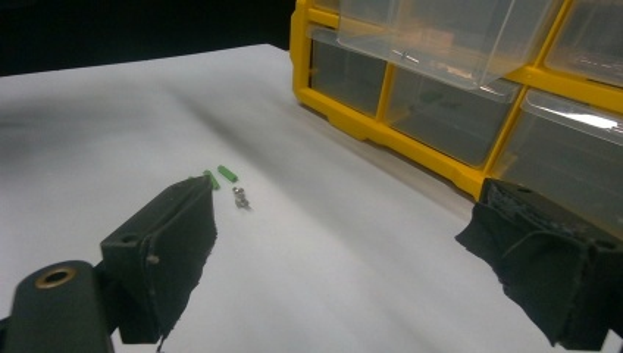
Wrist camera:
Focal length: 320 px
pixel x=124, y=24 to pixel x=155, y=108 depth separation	11 centimetres
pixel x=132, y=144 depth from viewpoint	33 centimetres
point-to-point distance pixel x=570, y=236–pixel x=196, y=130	35 centimetres
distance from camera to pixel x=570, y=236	6 centimetres
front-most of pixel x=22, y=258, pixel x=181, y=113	Pixel x=22, y=258
